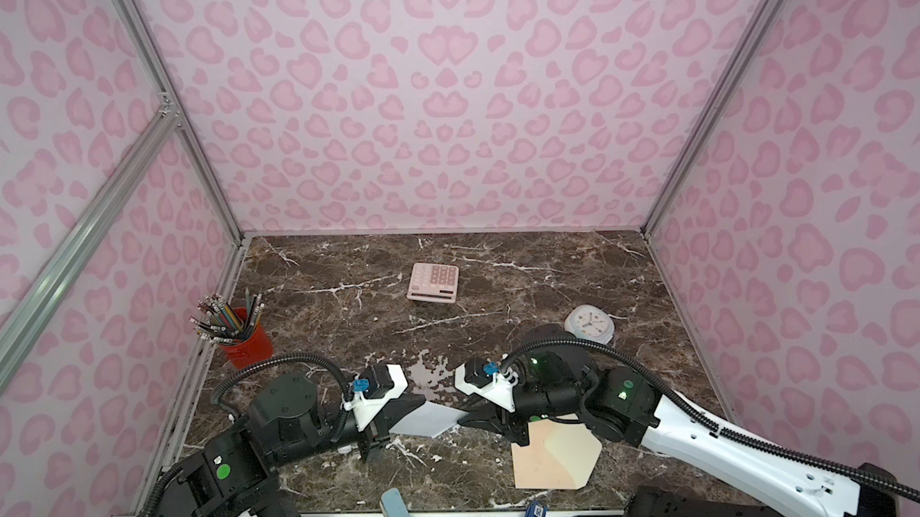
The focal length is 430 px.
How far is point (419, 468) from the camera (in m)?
0.83
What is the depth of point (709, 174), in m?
1.02
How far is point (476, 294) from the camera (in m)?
1.10
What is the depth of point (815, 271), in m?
0.77
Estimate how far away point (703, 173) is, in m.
1.05
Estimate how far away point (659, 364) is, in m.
0.97
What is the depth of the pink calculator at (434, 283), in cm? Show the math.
True size ≈ 13.0 cm
Edge pixels: (408, 283), (459, 283)
Size in the image = 459 - 408 = 51 px
Distance from the camera = focal length · true size / size in the image = 430 · 13.0 / 51 = 109.6 cm
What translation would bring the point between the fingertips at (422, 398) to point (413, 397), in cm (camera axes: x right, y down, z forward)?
-1.3, -0.7, -1.7
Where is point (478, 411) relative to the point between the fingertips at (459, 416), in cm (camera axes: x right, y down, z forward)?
2.4, -2.3, -4.6
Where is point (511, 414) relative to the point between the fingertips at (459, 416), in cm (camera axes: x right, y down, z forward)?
6.4, -2.9, -7.9
